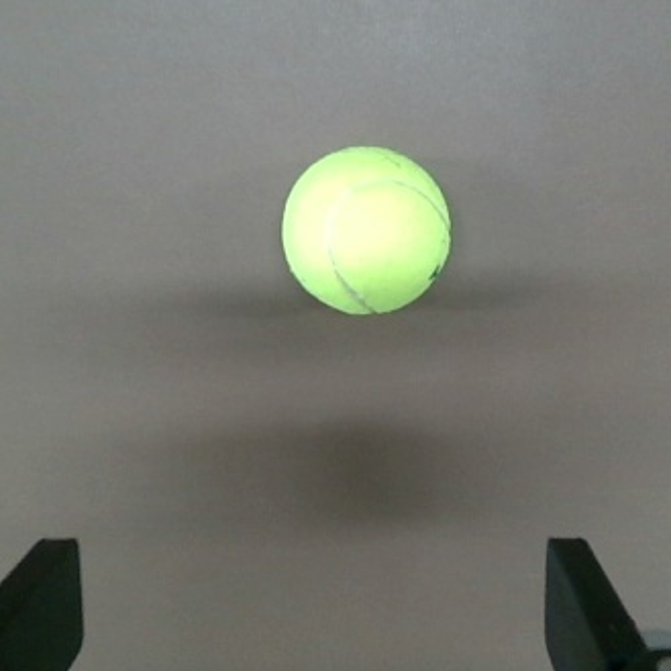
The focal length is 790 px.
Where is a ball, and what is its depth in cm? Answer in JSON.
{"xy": [366, 219], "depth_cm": 29.4}
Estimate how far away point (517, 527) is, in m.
0.37
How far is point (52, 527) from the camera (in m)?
0.37
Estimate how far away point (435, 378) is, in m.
0.36
